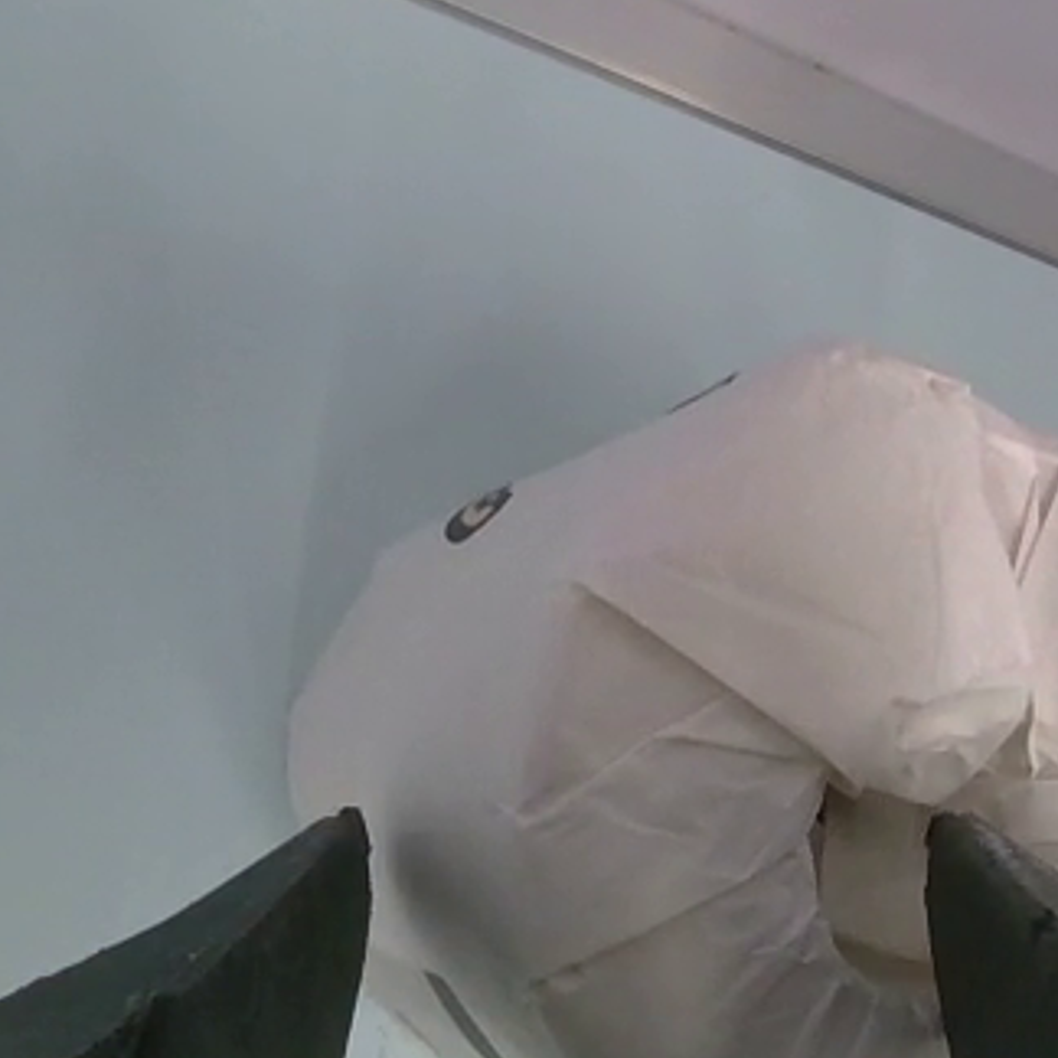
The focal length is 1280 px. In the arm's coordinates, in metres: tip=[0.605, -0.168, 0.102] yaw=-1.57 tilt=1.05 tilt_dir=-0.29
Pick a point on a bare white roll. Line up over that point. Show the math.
Bare white roll: at (837, 592)
Where the gripper would land: (641, 837)
Offset right in the picture ≈ 0.008 m
Offset up in the picture ≈ 0.025 m
Picture right, in the arm's axes = (cos(yaw), sin(yaw)) = (cos(-1.57), sin(-1.57)) = (0.001, -1.000)
Picture up, in the arm's axes = (-sin(yaw), cos(yaw)) = (1.000, 0.001)
Move = offset right × picture right + offset up × picture up = 0.008 × (0.001, -1.000) + 0.025 × (1.000, 0.001) = (0.025, -0.008) m
Goal = tip + move = (0.605, -0.168) + (0.025, -0.008) = (0.630, -0.176) m
Distance to move = √(0.025² + (-0.008)²) = 0.026 m
Lined up already (within 0.02 m)? 0.026 ≥ 0.02, so no
